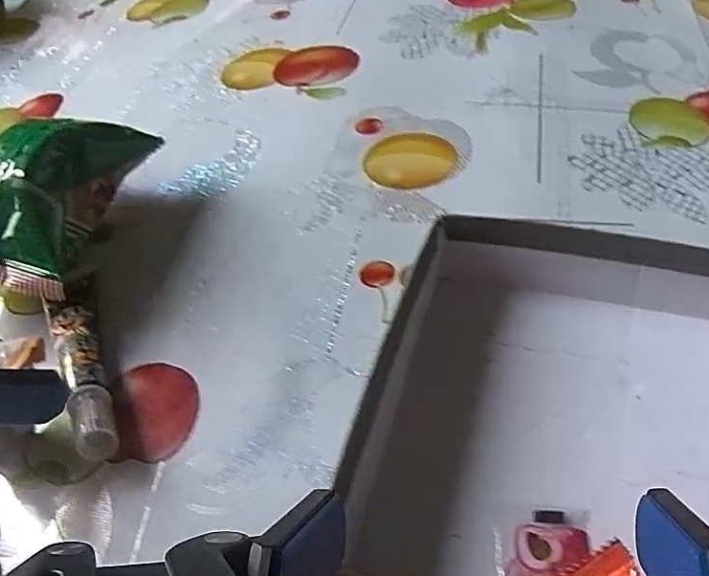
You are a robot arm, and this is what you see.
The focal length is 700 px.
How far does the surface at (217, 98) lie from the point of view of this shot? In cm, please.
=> around 48.6cm
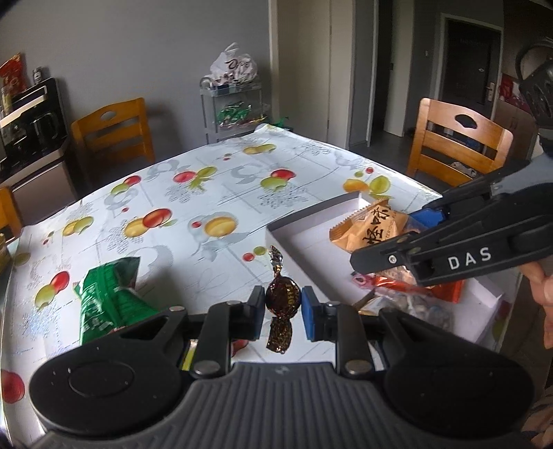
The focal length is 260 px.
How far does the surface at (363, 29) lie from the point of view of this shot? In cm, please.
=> around 182.1cm
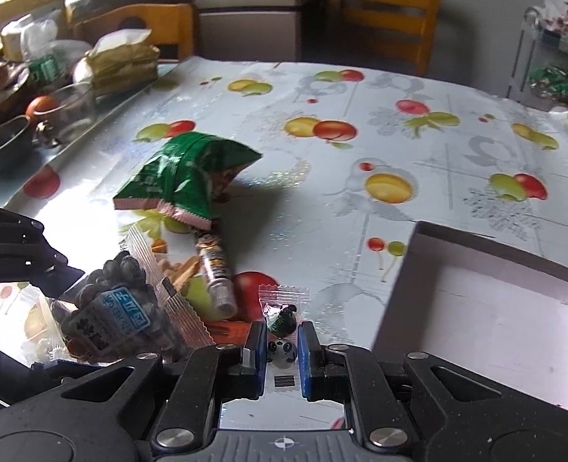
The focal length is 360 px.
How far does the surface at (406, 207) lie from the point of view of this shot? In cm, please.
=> around 37.2cm
